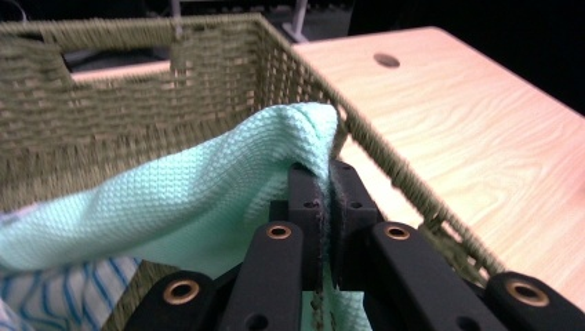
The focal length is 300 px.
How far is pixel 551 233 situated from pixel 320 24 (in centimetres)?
218.5

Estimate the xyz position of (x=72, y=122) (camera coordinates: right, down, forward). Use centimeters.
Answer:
(-20.0, -4.0, 27.0)

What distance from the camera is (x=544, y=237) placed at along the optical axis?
32.3cm

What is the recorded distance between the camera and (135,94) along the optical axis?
28.1cm

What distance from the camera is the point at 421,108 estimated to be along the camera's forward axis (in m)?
0.446

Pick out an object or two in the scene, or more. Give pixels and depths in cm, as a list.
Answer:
- blue-and-white striped fabric (83, 290): 19.5 cm

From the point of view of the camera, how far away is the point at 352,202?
0.266ft

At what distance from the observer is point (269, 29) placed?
10.78 inches

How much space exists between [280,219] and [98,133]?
0.279m

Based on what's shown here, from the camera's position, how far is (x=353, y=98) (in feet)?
1.413

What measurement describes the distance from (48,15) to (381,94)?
4.934 feet

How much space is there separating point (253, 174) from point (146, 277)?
6.02 inches

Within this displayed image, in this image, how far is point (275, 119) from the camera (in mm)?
110

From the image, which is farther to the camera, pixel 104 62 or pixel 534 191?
pixel 104 62

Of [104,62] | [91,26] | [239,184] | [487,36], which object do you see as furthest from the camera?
[104,62]

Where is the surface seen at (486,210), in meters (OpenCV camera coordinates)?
(0.218, 0.050, 0.334)

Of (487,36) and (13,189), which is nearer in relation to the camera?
(13,189)

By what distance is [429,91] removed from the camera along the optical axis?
0.483 m
